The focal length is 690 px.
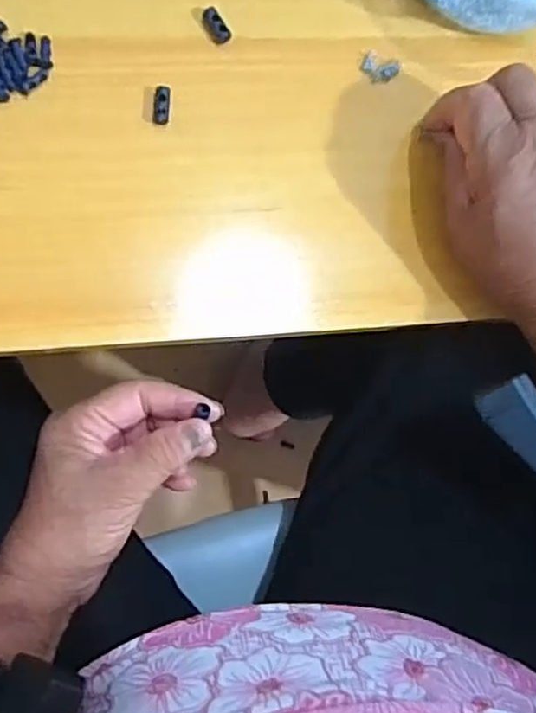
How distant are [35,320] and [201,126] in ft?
0.44

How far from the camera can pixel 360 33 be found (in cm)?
40.0

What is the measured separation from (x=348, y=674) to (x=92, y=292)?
0.22 metres

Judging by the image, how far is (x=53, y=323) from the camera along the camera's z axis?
1.134 ft

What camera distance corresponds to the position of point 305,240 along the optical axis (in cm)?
38.0

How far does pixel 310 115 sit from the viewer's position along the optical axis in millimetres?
385

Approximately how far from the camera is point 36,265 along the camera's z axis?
346mm

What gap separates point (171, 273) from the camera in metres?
0.37

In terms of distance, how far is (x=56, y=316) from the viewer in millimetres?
347

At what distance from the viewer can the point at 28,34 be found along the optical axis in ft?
1.16

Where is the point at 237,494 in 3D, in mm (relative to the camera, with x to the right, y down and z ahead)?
(-40, 170, 844)

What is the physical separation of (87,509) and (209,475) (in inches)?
21.01

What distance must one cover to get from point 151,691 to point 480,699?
14.4 cm

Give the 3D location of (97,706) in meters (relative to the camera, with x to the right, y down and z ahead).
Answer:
(-0.078, 0.158, 0.301)

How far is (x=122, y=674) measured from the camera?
31.3cm

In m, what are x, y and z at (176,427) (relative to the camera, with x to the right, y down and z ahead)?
(-0.048, 0.036, 0.349)

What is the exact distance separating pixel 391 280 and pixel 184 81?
154 millimetres

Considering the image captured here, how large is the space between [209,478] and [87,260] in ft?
1.74
